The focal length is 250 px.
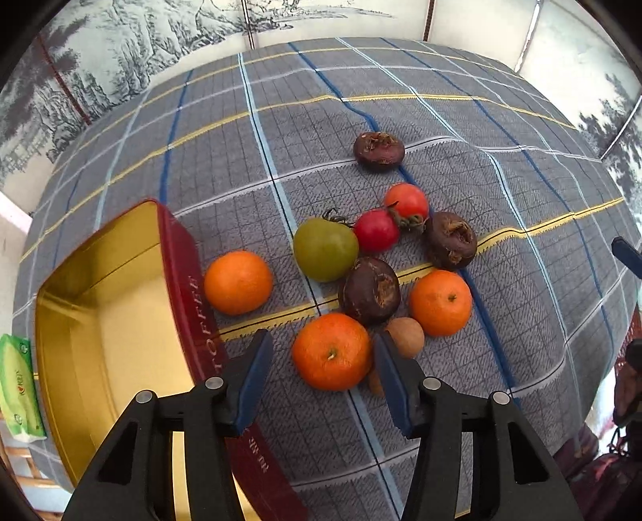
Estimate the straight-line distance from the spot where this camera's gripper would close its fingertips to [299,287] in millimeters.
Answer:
39

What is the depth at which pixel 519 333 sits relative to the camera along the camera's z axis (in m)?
0.124

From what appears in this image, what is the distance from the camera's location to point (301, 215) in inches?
6.93

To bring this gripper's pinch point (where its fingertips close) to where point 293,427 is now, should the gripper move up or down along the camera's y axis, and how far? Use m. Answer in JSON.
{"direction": "down", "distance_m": 0.058}

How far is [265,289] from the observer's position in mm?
138

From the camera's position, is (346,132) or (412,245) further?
(346,132)

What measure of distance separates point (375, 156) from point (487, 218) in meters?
0.101

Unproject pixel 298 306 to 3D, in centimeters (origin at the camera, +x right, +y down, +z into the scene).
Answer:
(-1.5, 2.2, 15.2)

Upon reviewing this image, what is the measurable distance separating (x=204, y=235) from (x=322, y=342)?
0.124 metres

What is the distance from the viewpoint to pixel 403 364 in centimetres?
8.8

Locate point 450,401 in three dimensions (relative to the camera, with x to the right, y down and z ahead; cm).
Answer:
(4.1, 4.2, 6.4)

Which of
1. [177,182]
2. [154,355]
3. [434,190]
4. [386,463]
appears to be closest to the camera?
[386,463]

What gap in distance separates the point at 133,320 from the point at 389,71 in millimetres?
441

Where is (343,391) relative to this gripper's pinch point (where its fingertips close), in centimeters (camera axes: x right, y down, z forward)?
(1.3, 3.6, 0.2)

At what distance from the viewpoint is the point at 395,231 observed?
14.6cm

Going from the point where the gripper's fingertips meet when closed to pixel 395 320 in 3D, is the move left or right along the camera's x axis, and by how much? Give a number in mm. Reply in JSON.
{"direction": "right", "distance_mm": 41}

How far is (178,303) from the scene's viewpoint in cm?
10.9

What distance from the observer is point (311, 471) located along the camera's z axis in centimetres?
11.4

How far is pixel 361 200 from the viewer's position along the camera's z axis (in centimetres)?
17.9

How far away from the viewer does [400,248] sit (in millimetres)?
165

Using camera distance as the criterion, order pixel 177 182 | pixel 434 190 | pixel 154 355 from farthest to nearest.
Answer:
pixel 177 182 → pixel 434 190 → pixel 154 355

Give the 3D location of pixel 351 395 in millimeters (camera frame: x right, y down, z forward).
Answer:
(17, 73, 132)

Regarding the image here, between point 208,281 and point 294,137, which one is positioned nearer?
point 208,281

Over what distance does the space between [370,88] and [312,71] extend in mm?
96

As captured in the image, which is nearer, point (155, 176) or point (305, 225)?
point (305, 225)

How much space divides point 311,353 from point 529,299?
0.505 feet

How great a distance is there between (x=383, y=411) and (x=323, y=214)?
0.137 meters
